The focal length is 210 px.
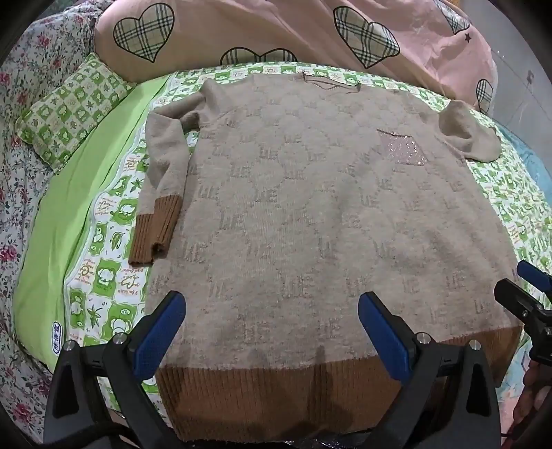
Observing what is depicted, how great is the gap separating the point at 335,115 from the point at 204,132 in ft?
0.679

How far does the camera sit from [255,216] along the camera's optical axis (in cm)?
19.9

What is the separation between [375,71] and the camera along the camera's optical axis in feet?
1.410

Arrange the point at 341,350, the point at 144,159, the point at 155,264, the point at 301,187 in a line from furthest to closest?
the point at 144,159
the point at 301,187
the point at 155,264
the point at 341,350

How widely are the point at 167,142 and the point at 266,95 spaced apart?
8.15 inches

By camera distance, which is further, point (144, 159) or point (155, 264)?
point (144, 159)

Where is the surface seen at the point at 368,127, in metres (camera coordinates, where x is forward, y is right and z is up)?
(0.287, 0.156, 0.168)

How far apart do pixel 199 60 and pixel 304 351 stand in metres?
0.656

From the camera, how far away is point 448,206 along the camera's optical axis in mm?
198

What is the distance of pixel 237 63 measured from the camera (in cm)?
43.5

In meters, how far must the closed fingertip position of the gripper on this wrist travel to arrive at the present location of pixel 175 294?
0.059

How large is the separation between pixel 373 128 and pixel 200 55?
48.2cm

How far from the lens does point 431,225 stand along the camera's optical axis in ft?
0.622

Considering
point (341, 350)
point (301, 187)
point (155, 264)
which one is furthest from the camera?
point (301, 187)

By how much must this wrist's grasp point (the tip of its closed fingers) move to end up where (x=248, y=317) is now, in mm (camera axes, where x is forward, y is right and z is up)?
(18, -17, -29)

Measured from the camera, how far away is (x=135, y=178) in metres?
0.257

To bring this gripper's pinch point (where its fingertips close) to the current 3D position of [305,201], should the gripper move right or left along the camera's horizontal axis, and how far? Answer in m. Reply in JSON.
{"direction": "right", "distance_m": 0.033}

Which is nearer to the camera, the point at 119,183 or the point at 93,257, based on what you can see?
the point at 93,257

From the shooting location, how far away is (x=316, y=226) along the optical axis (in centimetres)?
19.3

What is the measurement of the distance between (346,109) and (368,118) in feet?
0.138

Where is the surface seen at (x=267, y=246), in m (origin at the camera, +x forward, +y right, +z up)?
(0.183, -0.004, -0.012)

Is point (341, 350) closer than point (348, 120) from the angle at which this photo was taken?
Yes

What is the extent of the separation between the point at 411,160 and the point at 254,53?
47.4 centimetres

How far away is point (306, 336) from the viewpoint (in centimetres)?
14.3

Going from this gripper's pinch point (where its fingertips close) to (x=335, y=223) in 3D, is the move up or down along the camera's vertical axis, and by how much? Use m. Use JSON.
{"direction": "up", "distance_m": 0.042}

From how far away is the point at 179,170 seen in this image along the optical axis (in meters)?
0.227

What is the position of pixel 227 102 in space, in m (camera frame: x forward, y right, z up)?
(0.326, -0.080, 0.233)
